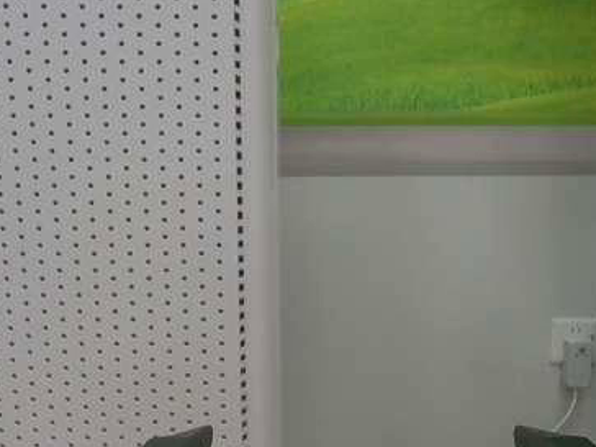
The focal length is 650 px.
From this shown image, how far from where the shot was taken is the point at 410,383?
1.139 meters

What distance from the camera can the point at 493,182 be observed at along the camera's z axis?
111.3cm

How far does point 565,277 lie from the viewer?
3.664 ft

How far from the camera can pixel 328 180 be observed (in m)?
1.123

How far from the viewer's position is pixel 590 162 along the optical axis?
110.4 cm

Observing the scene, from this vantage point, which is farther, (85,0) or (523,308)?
(523,308)

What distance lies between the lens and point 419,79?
1108 millimetres

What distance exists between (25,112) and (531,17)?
840mm

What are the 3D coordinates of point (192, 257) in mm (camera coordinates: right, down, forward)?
(-98, 33, 609)

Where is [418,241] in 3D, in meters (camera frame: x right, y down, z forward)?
(0.212, 0.032, 1.124)

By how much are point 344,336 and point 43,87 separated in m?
0.699

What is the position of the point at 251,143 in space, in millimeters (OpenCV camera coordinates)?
(-42, -73, 612)

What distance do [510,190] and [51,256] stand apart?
2.575 feet

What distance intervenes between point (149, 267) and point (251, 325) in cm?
11.0

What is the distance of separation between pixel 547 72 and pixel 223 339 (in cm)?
78.4

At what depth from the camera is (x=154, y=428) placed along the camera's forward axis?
0.611 metres

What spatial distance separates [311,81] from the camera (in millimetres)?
1114

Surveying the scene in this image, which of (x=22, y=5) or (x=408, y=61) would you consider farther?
(x=408, y=61)

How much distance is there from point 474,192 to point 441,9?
310mm

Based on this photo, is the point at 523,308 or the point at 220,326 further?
the point at 523,308

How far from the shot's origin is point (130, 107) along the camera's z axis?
0.602 m
